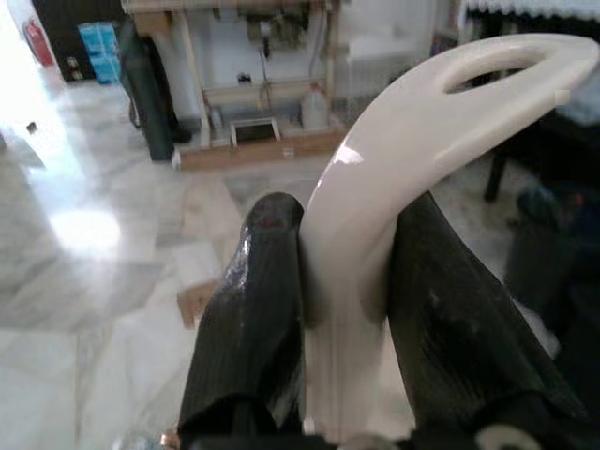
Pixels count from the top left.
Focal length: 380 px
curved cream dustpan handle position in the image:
(375,215)
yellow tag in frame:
no
